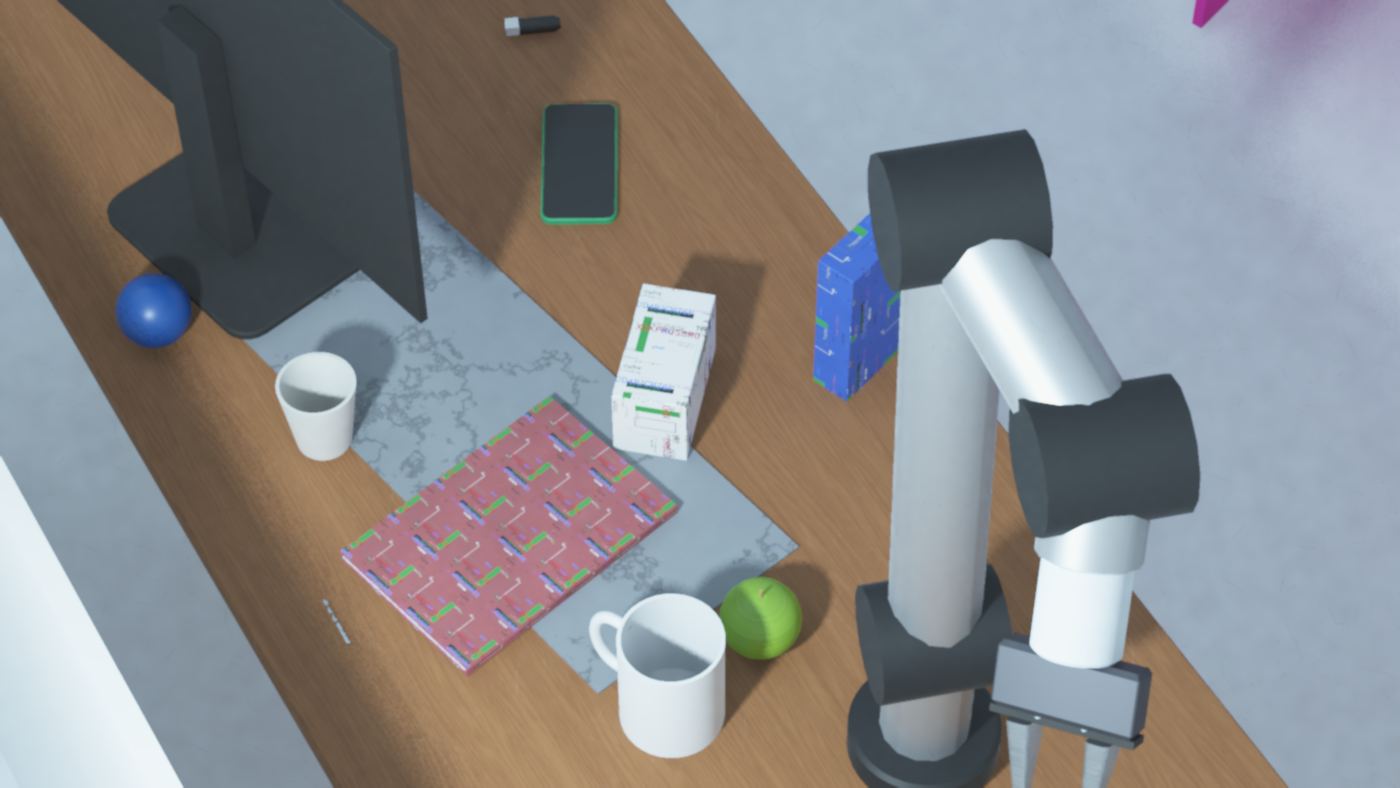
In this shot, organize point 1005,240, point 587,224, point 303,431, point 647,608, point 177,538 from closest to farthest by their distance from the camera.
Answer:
point 1005,240
point 647,608
point 303,431
point 587,224
point 177,538

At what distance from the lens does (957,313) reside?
6.989 ft

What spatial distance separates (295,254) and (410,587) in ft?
1.27

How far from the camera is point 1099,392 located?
209.1 centimetres

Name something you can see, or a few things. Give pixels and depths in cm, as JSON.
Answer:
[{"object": "cup", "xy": [318, 403], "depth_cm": 280.3}, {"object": "mug", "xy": [667, 673], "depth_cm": 265.5}]

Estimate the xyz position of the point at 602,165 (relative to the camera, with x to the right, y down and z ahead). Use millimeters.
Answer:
(-91, -213, 2990)

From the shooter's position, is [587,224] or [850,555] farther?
[587,224]

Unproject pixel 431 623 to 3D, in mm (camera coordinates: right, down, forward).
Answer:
(-224, 192, 2675)

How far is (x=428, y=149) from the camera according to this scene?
3.01 metres

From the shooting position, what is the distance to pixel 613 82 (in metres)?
3.06

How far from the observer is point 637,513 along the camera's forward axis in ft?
9.00

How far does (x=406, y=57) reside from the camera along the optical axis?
3.09 meters

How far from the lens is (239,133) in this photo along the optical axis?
9.201 feet

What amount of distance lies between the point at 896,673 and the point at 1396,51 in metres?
1.83

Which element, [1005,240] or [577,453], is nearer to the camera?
[1005,240]

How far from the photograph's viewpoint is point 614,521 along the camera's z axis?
8.981 ft

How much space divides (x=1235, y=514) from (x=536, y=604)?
3.776ft

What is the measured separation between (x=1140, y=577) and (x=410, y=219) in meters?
1.20
